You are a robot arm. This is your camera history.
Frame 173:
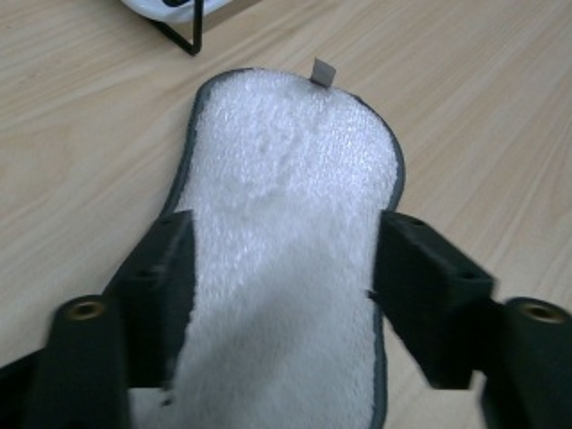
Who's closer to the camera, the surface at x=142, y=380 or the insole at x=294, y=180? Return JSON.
{"estimate": "surface at x=142, y=380"}

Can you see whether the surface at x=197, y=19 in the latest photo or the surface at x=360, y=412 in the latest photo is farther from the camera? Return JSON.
{"estimate": "surface at x=197, y=19 in the latest photo"}

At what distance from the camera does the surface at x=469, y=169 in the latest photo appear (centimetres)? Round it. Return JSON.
{"estimate_cm": 21}

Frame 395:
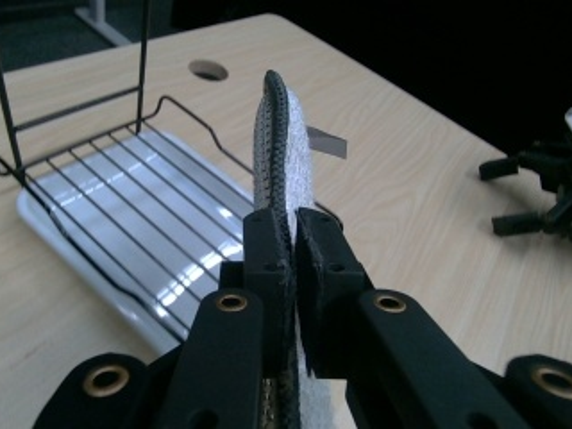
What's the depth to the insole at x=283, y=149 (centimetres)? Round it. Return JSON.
{"estimate_cm": 13}

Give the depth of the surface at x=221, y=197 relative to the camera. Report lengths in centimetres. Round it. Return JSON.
{"estimate_cm": 32}

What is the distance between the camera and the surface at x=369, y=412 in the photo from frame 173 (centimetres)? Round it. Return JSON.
{"estimate_cm": 13}

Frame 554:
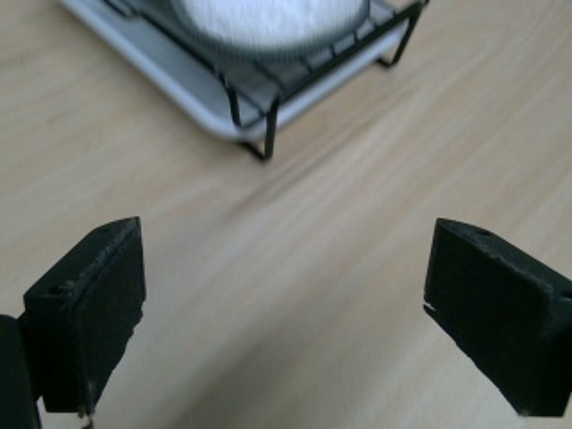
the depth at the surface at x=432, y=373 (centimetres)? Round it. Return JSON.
{"estimate_cm": 15}

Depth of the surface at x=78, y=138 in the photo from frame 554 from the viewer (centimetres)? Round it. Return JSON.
{"estimate_cm": 18}

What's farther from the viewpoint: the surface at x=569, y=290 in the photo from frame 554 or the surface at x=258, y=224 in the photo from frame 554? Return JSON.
{"estimate": "surface at x=258, y=224 in the photo from frame 554"}

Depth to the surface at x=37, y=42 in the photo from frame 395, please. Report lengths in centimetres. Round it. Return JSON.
{"estimate_cm": 152}

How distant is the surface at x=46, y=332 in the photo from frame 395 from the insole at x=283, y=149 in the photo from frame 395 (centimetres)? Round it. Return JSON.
{"estimate_cm": 19}

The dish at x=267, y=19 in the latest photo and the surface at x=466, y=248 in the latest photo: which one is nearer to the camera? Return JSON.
{"estimate": "surface at x=466, y=248 in the latest photo"}

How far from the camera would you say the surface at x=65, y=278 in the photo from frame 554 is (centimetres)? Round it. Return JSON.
{"estimate_cm": 7}

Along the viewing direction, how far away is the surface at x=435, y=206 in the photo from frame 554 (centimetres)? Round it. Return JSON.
{"estimate_cm": 19}

